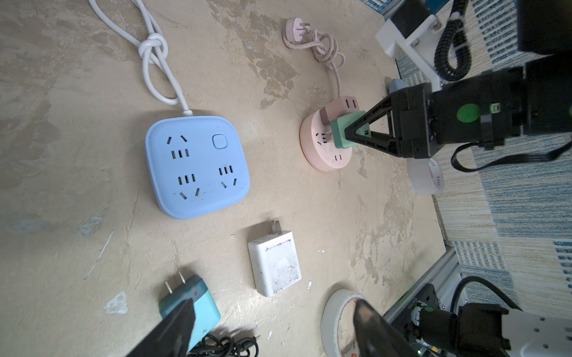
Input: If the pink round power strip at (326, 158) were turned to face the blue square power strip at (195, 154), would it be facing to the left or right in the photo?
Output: Left.
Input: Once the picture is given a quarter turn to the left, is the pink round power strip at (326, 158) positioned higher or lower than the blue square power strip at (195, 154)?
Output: Higher.
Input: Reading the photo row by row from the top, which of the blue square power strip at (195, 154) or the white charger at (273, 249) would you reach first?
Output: The blue square power strip.
